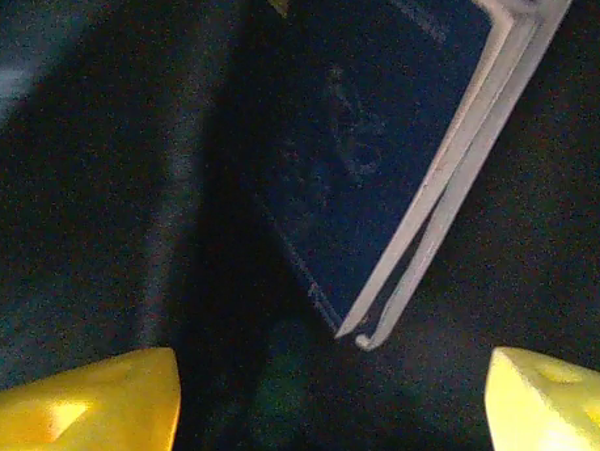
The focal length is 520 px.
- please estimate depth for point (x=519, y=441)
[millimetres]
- Maybe 81 mm.
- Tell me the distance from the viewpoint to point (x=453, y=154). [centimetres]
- Point (x=453, y=154) sits about 13.5 cm away.
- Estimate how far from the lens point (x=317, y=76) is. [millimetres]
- I'd say 169 mm.
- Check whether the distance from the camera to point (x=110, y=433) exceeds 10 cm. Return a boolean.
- false
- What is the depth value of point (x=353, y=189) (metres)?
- Its depth is about 0.166 m.
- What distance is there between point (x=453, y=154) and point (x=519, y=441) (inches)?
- Around 3.0 in, point to point.
